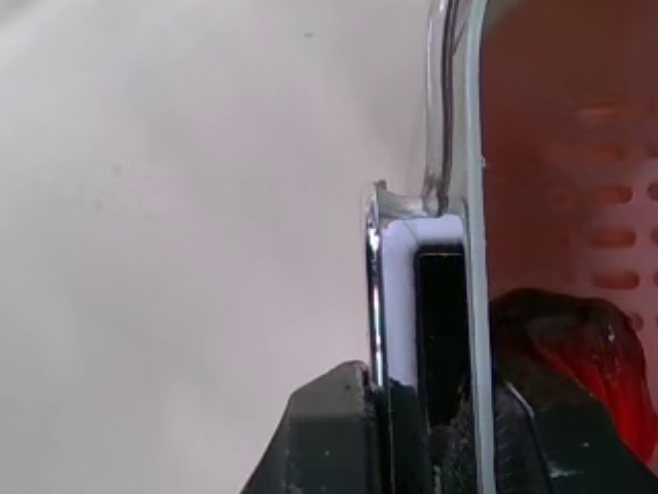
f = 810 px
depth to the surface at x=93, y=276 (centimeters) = 15
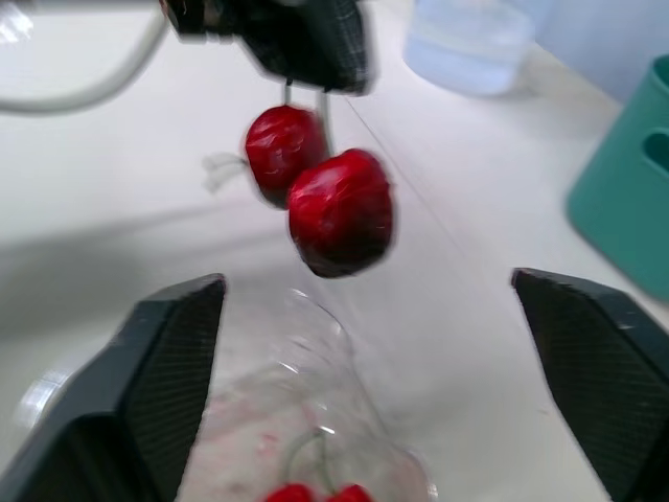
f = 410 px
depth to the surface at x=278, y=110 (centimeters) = 11
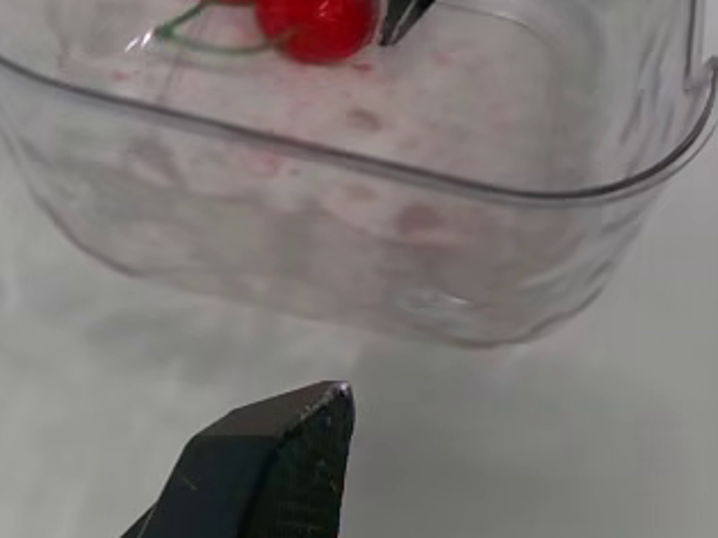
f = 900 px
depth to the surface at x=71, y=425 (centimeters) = 20
